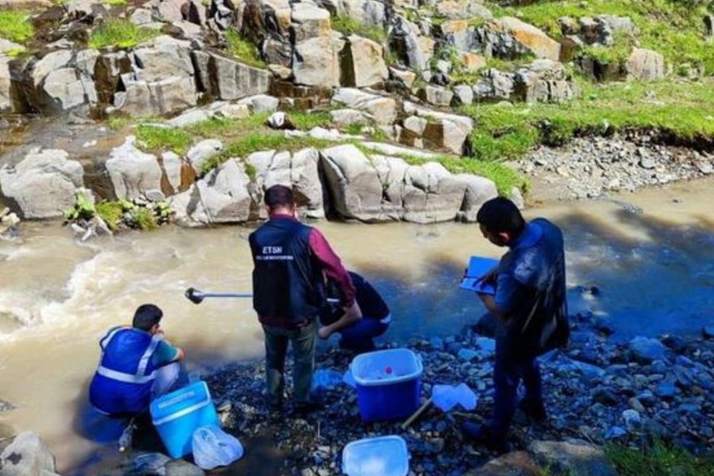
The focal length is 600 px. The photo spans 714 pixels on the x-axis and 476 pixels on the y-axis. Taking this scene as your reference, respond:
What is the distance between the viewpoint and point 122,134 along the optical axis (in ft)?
42.3

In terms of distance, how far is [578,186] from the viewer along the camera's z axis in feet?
45.7

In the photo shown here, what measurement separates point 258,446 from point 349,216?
23.1 feet

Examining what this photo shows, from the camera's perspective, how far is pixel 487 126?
49.6 ft

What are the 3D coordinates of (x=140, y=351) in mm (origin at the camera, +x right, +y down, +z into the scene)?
(-1964, 1028, 5432)

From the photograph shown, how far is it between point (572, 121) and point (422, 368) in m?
11.4

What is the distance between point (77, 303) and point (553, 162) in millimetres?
10970

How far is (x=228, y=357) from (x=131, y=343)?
224cm

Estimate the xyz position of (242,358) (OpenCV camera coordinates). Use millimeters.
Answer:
(-1440, 1502, 7532)

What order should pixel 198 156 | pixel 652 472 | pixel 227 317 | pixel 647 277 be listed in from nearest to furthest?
pixel 652 472
pixel 227 317
pixel 647 277
pixel 198 156

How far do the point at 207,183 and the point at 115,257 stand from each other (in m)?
2.38

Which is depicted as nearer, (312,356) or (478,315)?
(312,356)

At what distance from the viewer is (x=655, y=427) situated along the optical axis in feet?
16.7

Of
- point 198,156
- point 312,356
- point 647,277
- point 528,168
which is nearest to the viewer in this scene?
point 312,356

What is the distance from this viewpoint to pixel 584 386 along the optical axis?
6.00 meters

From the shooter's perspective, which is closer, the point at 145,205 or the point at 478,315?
the point at 478,315

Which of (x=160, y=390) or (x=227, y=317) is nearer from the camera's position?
(x=160, y=390)

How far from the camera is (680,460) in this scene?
13.3 feet

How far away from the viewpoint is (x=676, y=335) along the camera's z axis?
808cm

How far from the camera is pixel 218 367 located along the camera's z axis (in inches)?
287

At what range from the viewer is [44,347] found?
7.73 meters

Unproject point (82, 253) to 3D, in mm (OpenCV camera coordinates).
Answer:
(-4783, 274, 10389)

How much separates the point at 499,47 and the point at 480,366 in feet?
48.0
